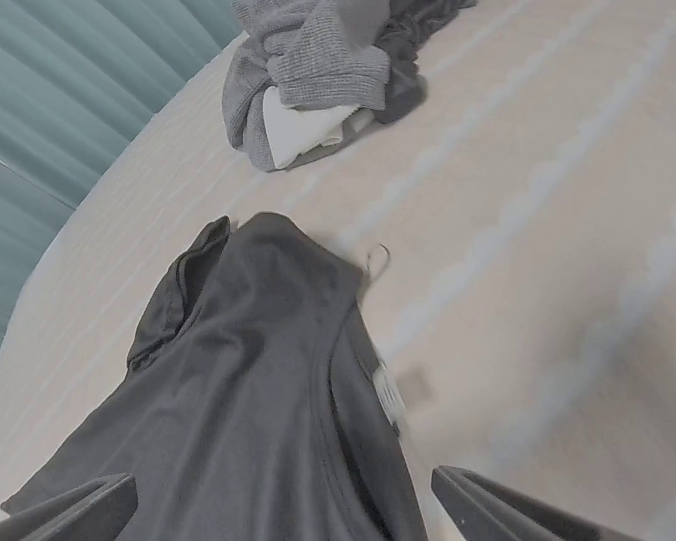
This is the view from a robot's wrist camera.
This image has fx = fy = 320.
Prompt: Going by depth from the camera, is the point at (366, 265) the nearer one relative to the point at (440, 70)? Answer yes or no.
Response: Yes.

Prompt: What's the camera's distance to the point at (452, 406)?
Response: About 13.8 cm.

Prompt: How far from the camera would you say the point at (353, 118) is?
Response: About 26.5 cm.

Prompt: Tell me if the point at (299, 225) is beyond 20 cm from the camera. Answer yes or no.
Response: Yes.

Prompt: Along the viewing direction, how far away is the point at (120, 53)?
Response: About 98.5 cm.

